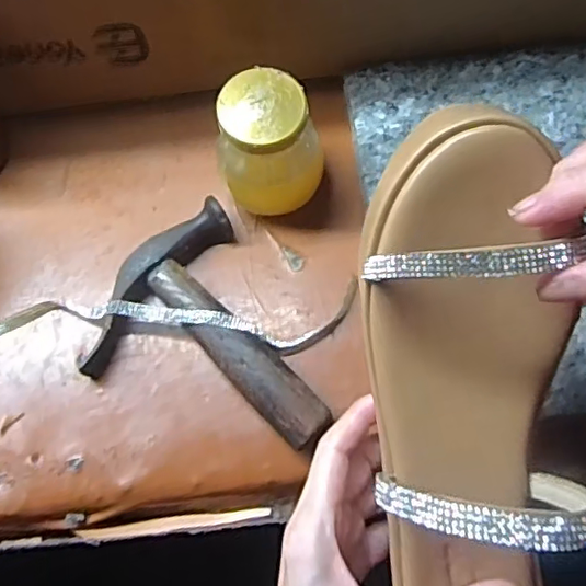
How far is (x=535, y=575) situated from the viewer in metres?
0.280

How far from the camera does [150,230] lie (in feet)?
1.441

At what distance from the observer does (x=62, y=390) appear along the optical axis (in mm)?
403

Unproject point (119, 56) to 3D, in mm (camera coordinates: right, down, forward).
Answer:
(-129, -177, 422)

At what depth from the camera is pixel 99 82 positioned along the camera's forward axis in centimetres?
44.8

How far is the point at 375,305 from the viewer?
256 mm

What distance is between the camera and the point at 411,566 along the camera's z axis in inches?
11.12

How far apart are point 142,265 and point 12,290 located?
101 mm

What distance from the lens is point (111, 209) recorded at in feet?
1.451

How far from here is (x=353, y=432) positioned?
1.050 ft

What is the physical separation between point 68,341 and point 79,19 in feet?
0.715

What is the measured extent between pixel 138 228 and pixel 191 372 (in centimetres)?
11.0

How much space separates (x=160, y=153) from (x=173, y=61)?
71 millimetres

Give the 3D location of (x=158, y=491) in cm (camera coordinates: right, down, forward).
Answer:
(-7.9, 10.6, 38.9)

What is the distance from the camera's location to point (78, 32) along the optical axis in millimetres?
403

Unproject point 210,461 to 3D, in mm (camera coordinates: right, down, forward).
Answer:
(-49, 89, 388)

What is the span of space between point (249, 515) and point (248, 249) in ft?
0.523
